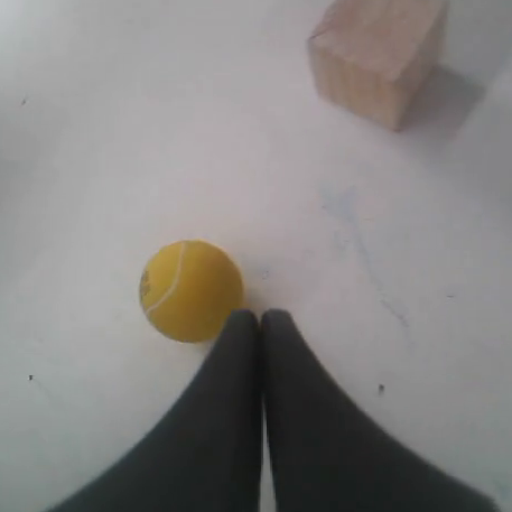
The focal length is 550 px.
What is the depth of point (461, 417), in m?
0.306
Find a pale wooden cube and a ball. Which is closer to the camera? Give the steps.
Pale wooden cube: pixel (378, 50), depth ≈ 32.9 cm
Ball: pixel (191, 291), depth ≈ 29.5 cm
Comparison: 29.5 < 32.9
Closer: ball
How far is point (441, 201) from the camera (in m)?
0.355
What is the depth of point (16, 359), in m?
0.364
